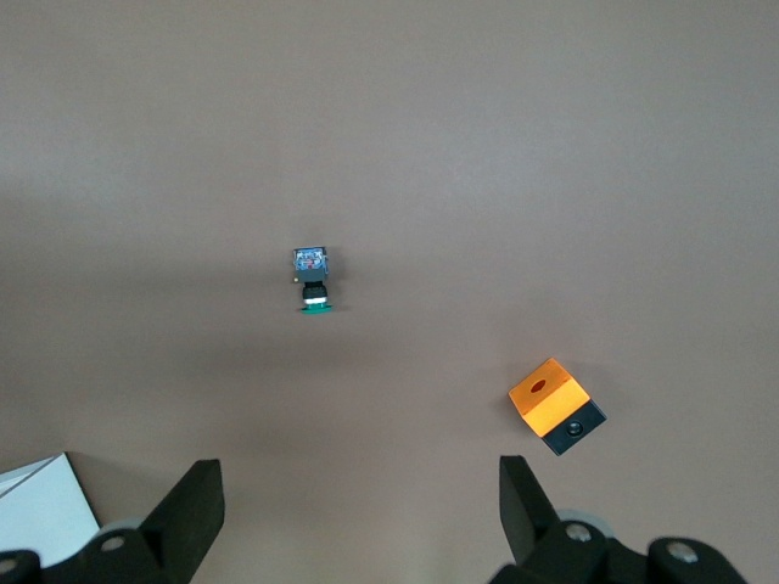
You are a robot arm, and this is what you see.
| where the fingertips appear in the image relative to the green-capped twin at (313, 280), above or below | Below |
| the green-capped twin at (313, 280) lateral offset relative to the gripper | Left 8 cm |
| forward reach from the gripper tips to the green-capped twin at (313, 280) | 40 cm |
